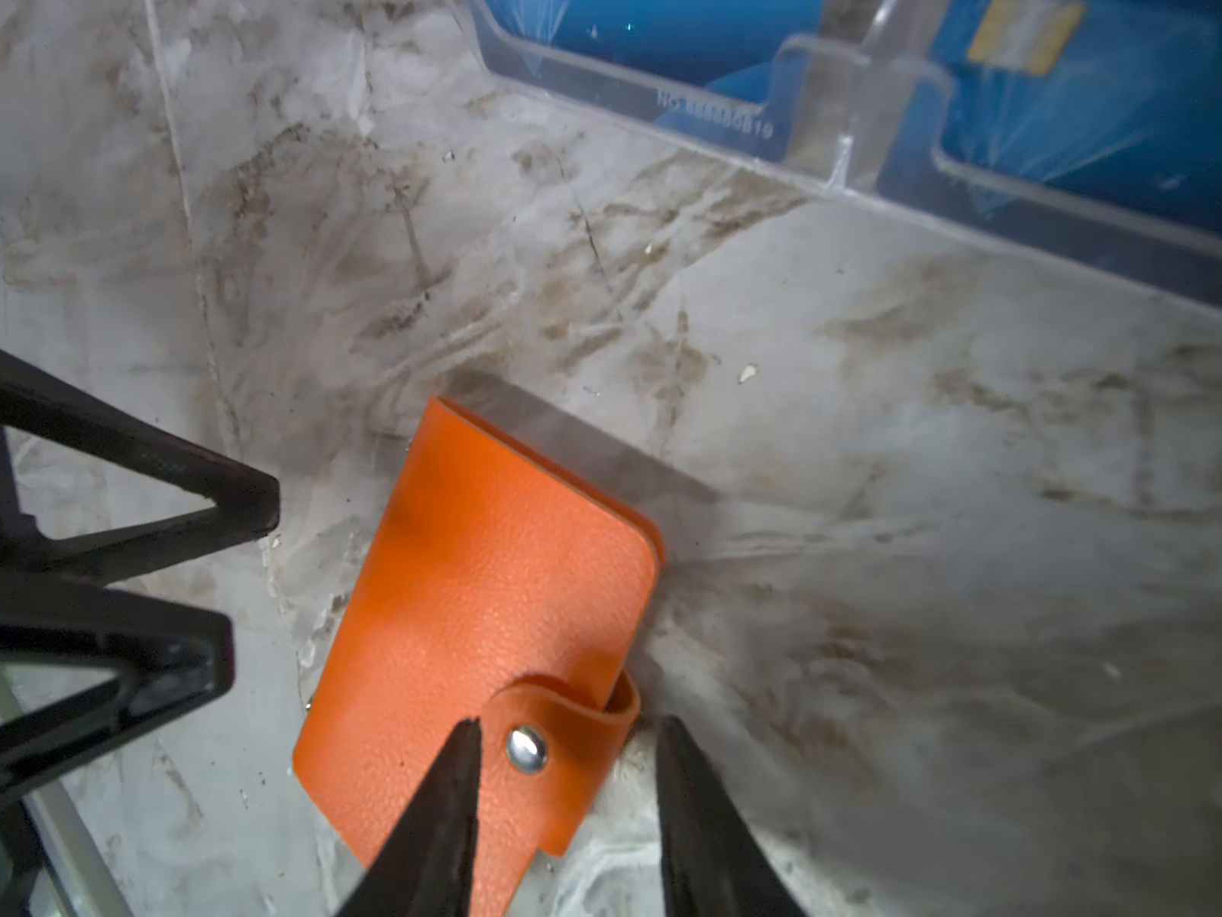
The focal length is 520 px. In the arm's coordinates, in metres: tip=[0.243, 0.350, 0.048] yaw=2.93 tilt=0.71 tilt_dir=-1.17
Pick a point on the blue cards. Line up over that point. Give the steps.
Blue cards: at (1116, 96)
Going straight down, the gripper lands at: (589, 726)
Gap right in the picture: about 0.084 m
Gap up in the picture: about 0.094 m
Picture right, in the arm's axes = (cos(yaw), sin(yaw)) = (cos(2.93), sin(2.93)) = (-0.978, 0.210)
Picture up, in the arm's axes = (-sin(yaw), cos(yaw)) = (-0.210, -0.978)
Move = gap right * picture right + gap up * picture up = 0.084 * (-0.978, 0.210) + 0.094 * (-0.210, -0.978) = (-0.102, -0.074) m
Target = tip + move = (0.243, 0.350) + (-0.102, -0.074) = (0.141, 0.276) m
Length of the move = sqrt((-0.102)^2 + (-0.074)^2) = 0.126 m
Already lined up (within 0.02 m)? 0.126 >= 0.02, so no
